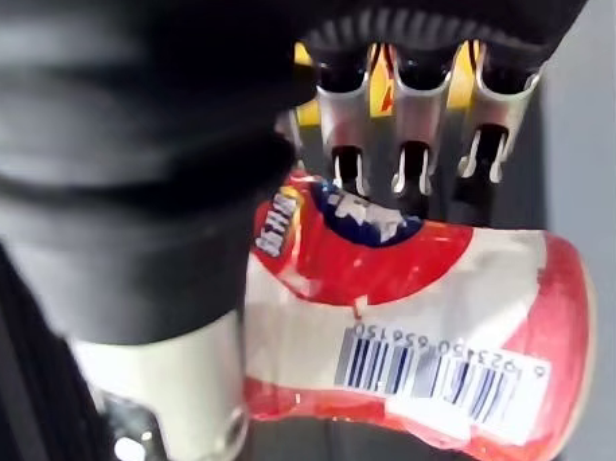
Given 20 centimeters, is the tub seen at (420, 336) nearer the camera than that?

yep

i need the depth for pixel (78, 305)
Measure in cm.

6.4 centimeters

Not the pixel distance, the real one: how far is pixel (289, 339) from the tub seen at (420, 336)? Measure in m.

0.031 meters

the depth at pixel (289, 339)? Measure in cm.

9.5 centimeters

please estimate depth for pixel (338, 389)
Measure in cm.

9.4 centimeters

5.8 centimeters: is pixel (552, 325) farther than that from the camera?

yep

